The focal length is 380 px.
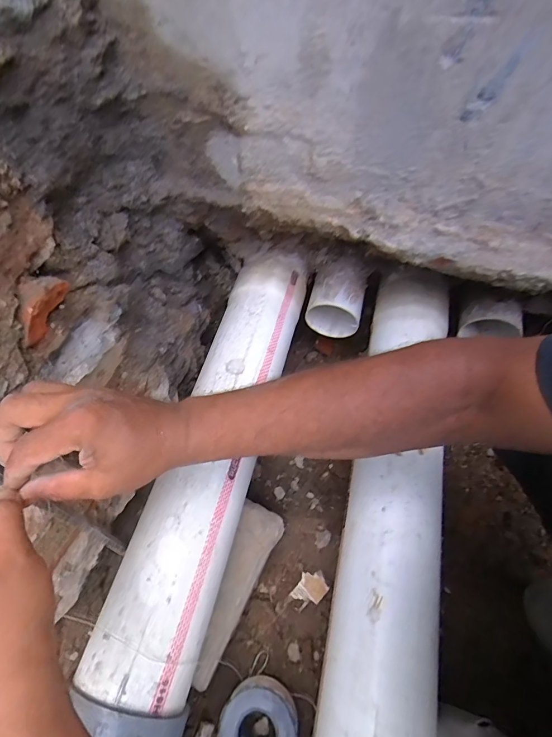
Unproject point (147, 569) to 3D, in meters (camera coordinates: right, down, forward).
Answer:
(-0.131, 0.205, 0.390)

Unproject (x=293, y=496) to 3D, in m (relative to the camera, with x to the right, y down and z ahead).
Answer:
(0.027, 0.199, 0.596)

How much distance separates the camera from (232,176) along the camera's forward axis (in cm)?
45.9

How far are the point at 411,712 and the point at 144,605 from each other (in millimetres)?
263

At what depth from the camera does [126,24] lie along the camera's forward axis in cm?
35.8

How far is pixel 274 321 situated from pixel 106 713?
0.459m

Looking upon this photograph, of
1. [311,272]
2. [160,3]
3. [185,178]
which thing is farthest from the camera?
[311,272]

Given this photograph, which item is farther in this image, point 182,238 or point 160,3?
point 182,238

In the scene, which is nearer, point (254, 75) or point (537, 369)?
point (537, 369)

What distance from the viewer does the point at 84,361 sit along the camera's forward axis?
438 mm

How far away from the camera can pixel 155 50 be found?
37.0 cm

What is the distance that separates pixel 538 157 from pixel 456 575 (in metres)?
0.594

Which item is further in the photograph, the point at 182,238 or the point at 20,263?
the point at 182,238

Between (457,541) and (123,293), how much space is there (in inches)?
26.54

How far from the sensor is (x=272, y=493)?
0.599 metres

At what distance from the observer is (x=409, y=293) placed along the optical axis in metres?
0.585

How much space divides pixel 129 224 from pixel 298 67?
0.273m

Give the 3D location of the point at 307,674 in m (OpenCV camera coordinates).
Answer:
(0.039, 0.386, 0.481)

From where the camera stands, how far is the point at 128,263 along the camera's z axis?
1.710ft

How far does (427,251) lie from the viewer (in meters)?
0.459

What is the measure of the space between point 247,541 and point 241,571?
3.7 centimetres

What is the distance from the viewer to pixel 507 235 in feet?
1.422

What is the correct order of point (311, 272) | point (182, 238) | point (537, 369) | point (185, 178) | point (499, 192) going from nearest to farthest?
point (537, 369) → point (499, 192) → point (185, 178) → point (182, 238) → point (311, 272)
